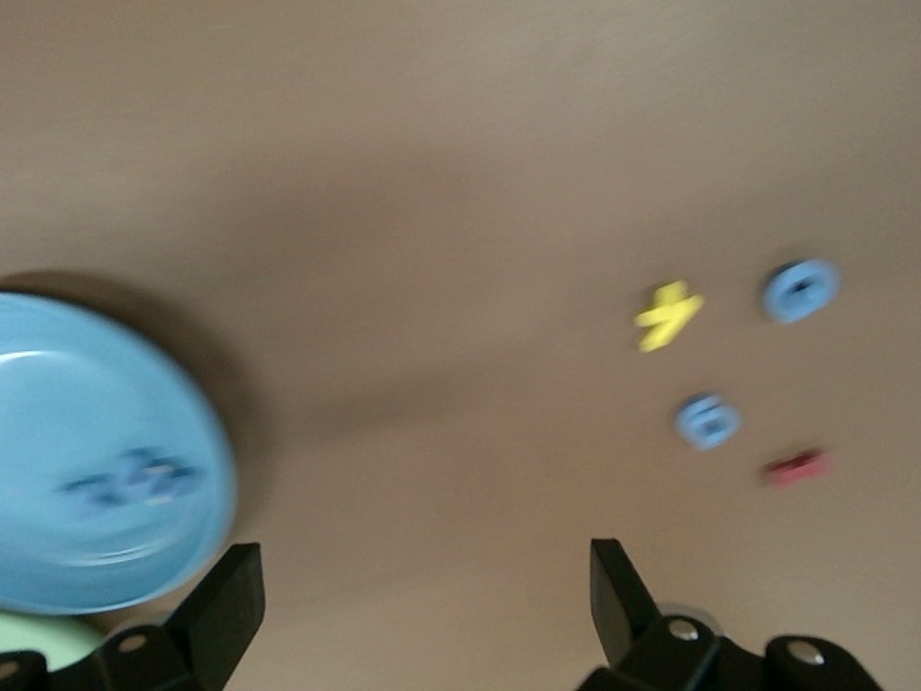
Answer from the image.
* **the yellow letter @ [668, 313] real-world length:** 4.0 cm.
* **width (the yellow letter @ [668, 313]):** 2.3 cm.
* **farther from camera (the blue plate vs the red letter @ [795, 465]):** The red letter.
